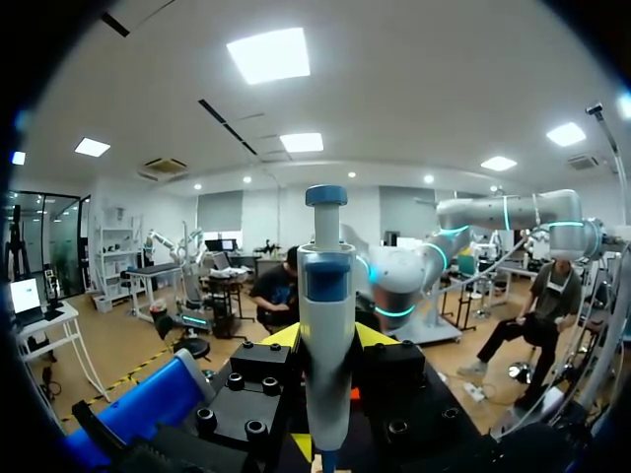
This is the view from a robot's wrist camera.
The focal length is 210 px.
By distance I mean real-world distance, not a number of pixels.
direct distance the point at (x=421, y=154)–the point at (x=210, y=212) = 5.59 m
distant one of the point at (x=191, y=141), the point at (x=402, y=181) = the point at (x=402, y=181)
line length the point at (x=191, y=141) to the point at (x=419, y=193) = 5.49 m
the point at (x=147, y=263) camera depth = 3.48 m
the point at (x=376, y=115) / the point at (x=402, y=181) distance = 3.02 m
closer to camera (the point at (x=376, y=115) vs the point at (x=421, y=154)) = the point at (x=376, y=115)
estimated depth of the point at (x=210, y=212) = 5.44 m
